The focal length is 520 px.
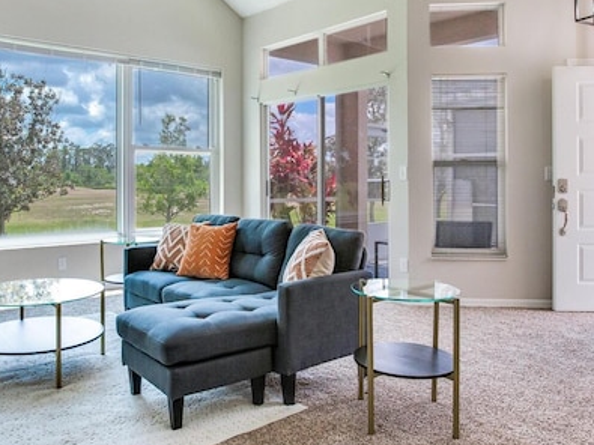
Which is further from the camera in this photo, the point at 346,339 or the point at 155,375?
the point at 346,339

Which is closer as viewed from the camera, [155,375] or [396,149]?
[155,375]

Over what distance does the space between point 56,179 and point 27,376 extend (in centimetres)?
262

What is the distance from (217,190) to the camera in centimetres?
632

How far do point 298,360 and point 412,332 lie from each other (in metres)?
1.58

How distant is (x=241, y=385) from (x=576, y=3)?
4348 millimetres

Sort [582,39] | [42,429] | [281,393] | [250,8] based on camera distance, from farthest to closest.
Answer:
1. [250,8]
2. [582,39]
3. [281,393]
4. [42,429]

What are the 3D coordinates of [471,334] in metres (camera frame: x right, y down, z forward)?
(1.26, 0.81, 4.08)

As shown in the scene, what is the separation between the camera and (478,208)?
5.03m

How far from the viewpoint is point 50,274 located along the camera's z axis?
16.1 feet

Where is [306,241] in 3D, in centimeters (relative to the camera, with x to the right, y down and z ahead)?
(4, 11, 313)

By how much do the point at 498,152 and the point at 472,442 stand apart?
3.19 m

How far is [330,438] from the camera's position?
2420 millimetres

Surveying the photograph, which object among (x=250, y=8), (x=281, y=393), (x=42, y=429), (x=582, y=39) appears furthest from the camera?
(x=250, y=8)

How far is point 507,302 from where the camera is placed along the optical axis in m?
5.00

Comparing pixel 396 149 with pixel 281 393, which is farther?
pixel 396 149

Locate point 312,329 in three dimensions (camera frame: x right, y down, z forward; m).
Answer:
(0.07, 0.55, 2.79)

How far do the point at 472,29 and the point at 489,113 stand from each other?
2.61 feet

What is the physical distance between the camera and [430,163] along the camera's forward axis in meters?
4.96

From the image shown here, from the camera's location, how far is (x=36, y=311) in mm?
4273

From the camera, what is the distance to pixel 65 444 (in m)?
2.24

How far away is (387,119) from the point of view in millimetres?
5062

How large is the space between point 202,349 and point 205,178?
4.04 metres
